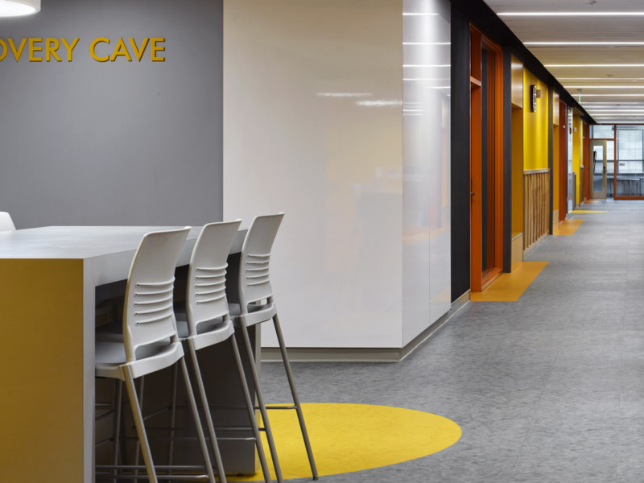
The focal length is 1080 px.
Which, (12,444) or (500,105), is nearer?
(12,444)

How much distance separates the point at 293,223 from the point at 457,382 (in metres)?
1.68

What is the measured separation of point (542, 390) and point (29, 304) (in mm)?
3818

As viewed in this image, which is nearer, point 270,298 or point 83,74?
point 270,298

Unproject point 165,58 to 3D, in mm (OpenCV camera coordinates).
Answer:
(-1057, -1247, 7555)

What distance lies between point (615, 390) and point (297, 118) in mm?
2808

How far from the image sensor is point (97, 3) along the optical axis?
763cm

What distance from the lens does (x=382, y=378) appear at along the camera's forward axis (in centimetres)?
684

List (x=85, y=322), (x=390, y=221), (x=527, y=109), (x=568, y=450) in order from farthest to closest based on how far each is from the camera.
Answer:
1. (x=527, y=109)
2. (x=390, y=221)
3. (x=568, y=450)
4. (x=85, y=322)

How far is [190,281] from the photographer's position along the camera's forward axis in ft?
12.2

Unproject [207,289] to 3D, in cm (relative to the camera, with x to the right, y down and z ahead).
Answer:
(-40, 17, 387)

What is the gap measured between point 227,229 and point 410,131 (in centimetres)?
393

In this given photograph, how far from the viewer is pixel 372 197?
291 inches

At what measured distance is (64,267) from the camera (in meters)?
3.10

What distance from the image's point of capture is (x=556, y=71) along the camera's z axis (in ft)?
55.1

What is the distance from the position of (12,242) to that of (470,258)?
768cm

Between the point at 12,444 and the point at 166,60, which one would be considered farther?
the point at 166,60

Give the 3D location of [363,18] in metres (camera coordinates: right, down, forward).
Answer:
(0.28, -1.49, 7.29)

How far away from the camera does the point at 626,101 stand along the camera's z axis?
24706 mm

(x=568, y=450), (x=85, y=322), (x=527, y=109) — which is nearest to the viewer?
(x=85, y=322)

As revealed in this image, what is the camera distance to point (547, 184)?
19.6 m

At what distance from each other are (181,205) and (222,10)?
1358 millimetres

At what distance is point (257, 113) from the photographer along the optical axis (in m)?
7.48
